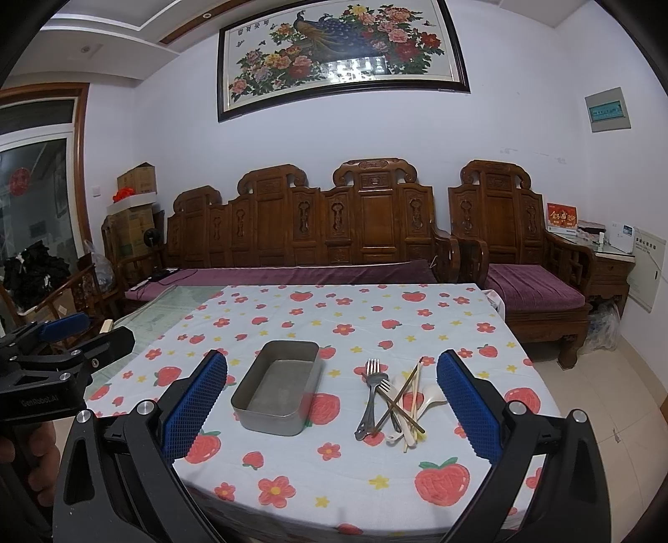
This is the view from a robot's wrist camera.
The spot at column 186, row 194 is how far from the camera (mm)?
1809 millimetres.
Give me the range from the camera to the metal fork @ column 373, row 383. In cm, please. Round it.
45 centimetres.
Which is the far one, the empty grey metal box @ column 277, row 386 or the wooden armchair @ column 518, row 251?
The wooden armchair.
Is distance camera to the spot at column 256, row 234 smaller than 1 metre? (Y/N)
N.
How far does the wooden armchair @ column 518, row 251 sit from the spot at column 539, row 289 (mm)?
499 millimetres.
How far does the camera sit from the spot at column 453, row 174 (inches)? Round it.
55 inches.
